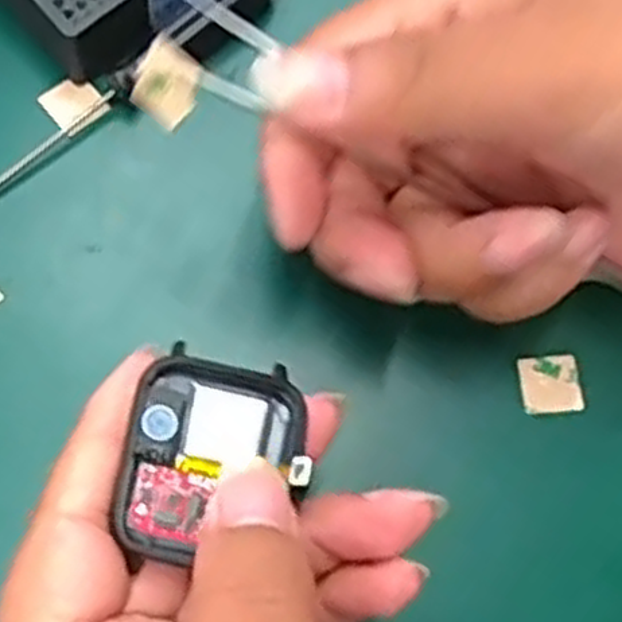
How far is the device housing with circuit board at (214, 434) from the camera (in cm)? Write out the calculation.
Edge pixels: (180, 341), (180, 567)
Actual span ~ 4.8 cm
Span in the image = 567 - 341 = 226 px
Focal length ~ 1000 px
Distance from the camera = focal length * actual span / span in the image = 1000 * 4.8 / 226 = 21.2 cm
